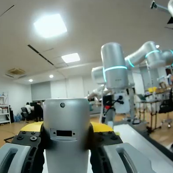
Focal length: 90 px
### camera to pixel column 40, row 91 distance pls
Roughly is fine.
about 507 cm

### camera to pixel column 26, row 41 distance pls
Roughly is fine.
about 191 cm

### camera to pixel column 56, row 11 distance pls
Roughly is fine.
about 132 cm

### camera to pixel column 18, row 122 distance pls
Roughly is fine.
about 379 cm

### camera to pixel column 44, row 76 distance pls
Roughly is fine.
about 462 cm

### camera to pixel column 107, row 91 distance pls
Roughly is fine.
about 165 cm

